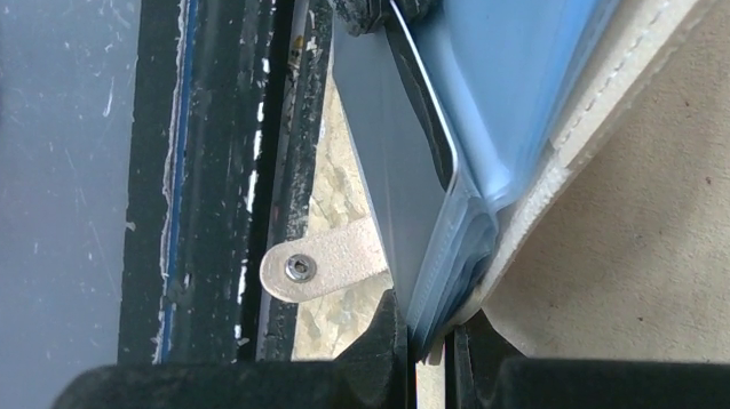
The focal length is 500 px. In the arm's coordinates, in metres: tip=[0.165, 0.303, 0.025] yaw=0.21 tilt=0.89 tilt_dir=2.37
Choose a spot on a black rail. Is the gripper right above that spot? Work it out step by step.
Black rail: pixel (221, 142)
Where the gripper would land: (463, 268)
Offset right in the image: about -0.137 m
Offset up in the image: about 0.040 m
Image right, in the arm's axes = (cos(yaw), sin(yaw)) = (cos(0.21), sin(0.21)) = (0.978, 0.208)
Image up, in the arm's axes = (-sin(yaw), cos(yaw)) = (-0.208, 0.978)
Move = offset right * image right + offset up * image up = -0.137 * (0.978, 0.208) + 0.040 * (-0.208, 0.978) = (-0.142, 0.011) m
New position = tip + move = (0.165, 0.303) + (-0.142, 0.011) = (0.023, 0.314) m
Distance to move = sqrt((-0.142)^2 + 0.011^2) = 0.142 m
Lined up (within 0.02 m)? 0.142 >= 0.02, so no
